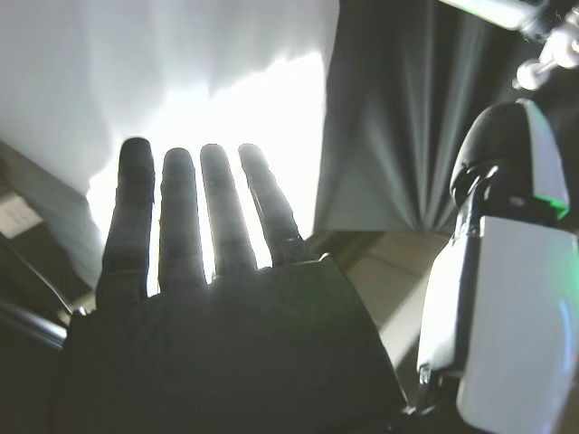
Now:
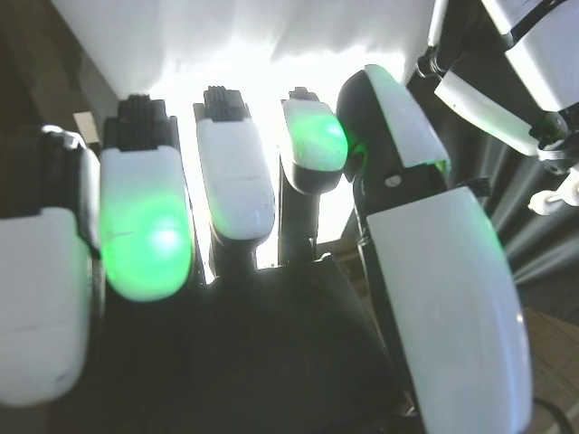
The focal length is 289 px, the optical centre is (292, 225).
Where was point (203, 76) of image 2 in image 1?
[150, 136]
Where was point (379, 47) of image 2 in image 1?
[296, 52]
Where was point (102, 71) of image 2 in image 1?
[46, 170]
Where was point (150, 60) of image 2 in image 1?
[94, 140]
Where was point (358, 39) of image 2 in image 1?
[279, 50]
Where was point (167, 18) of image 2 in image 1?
[100, 92]
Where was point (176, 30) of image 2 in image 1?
[112, 101]
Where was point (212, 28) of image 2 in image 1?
[146, 87]
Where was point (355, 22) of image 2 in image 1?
[272, 36]
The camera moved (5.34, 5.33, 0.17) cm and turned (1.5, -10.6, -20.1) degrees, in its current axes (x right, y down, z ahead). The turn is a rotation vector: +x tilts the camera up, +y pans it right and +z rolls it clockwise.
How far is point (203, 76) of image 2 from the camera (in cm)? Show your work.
Match in image 1: (150, 136)
Lens distortion: small
Corrected for the turn = (150, 136) rotated by (-1.5, 10.6, 20.1) degrees = (246, 118)
Parallax in x = 246 - 203 = 43 px
Pixels from centre = 246 - 292 = -46 px
Depth = (focal length · move right - pixels from centre · move ahead) / parallax = (289 · 5.34 - (-46) · 0.17) / 43 = (1543.26 - (-7.82)) / 43 = 1551.08 / 43 = 36.1 cm
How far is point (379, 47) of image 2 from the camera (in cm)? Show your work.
Match in image 1: (296, 52)
Lens distortion: small
Corrected for the turn = (296, 52) rotated by (-1.5, 10.6, 20.1) degrees = (409, 77)
Parallax in x = 409 - 379 = 30 px
Pixels from centre = 409 - 292 = 117 px
Depth = (focal length · move right - pixels from centre · move ahead) / parallax = (289 · 5.34 - 117 · 0.17) / 30 = (1543.26 - 19.89) / 30 = 1523.37 / 30 = 50.8 cm
